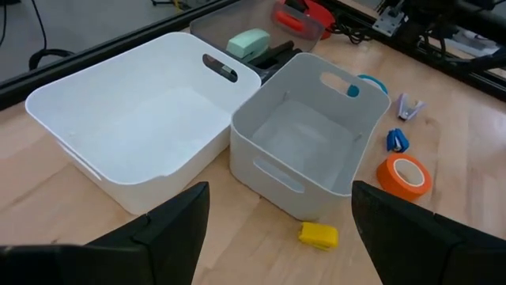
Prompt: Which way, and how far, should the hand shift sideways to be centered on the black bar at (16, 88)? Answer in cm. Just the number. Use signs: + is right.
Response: -28.8

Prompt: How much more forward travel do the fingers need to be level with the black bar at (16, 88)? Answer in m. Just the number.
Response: 0.202

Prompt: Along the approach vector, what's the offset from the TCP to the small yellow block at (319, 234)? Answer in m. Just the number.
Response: 0.117

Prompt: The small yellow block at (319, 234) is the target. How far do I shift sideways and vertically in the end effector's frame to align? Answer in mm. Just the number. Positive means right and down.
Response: +54, +119

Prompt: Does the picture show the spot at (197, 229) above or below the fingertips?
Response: below

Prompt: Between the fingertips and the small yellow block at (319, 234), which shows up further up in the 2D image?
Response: the fingertips

